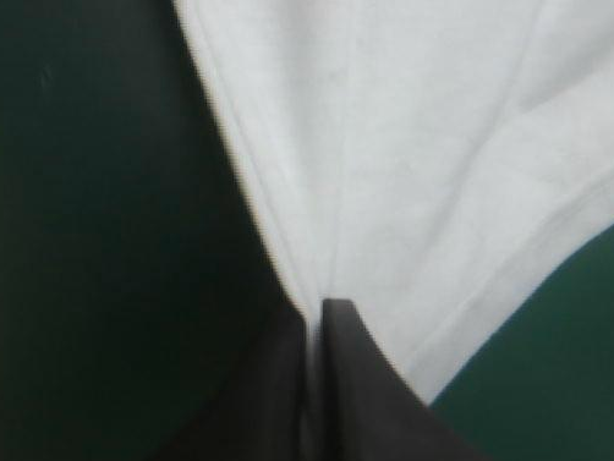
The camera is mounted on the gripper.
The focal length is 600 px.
What's the distance to the point at (450,127) from the camera position (m)?

0.175

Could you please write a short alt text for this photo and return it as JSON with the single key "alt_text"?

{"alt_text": "Blurry close-up of white fabric against a dark green background, with dark gripper fingers at the bottom edge."}

Please report the distance between the lens and the surface at (335,352). Measure in m.

0.096

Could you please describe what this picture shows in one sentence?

A blurry close-up shows a dark gripper at the bottom of the view by a piece of white cloth, with a dark green background behind it.

The surface at (335,352) to the point at (450,127), how far (m)?

0.100

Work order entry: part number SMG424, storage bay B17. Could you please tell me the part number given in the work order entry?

SMG424

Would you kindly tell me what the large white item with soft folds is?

A piece of white fabric

